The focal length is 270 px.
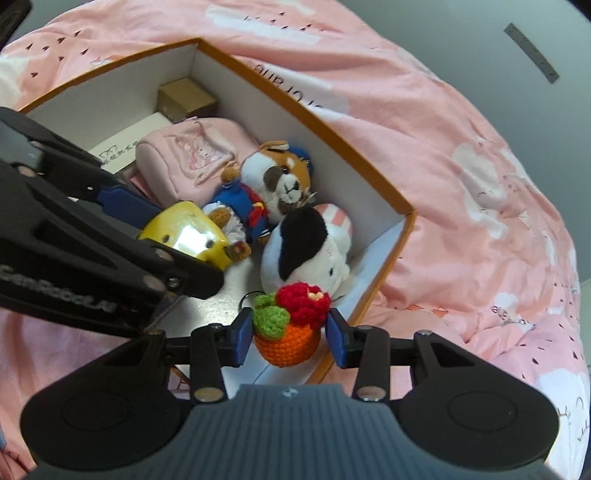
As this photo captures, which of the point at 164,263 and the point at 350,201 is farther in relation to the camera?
the point at 350,201

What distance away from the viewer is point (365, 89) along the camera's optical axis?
346mm

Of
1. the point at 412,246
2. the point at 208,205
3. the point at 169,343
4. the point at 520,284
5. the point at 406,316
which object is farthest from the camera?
the point at 520,284

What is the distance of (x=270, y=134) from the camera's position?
262 millimetres

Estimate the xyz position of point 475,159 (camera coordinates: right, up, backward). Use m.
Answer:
(0.335, 0.159, -0.396)

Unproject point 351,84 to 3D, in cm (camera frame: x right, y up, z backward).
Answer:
(9.2, 24.1, -34.9)

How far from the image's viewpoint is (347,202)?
26.1cm

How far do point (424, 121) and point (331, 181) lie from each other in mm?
237

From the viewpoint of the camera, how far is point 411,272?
301 millimetres

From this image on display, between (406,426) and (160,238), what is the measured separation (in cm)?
14.3

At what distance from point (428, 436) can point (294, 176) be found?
0.702 ft

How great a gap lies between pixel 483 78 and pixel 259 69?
5.273 ft

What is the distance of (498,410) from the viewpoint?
40 millimetres

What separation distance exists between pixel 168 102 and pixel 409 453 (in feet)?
1.074

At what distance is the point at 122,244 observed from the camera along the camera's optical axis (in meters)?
0.077

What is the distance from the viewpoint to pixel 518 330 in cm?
34.2

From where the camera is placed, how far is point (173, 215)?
147 millimetres

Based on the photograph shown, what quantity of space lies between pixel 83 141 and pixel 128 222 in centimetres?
16.3

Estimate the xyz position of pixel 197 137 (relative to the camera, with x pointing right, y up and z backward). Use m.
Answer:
(-0.087, 0.105, -0.239)

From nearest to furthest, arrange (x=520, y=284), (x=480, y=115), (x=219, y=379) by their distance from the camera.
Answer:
(x=219, y=379)
(x=520, y=284)
(x=480, y=115)

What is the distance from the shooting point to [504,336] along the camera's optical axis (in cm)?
32.4

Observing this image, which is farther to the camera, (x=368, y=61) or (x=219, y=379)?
(x=368, y=61)

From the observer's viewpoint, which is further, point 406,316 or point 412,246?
point 412,246
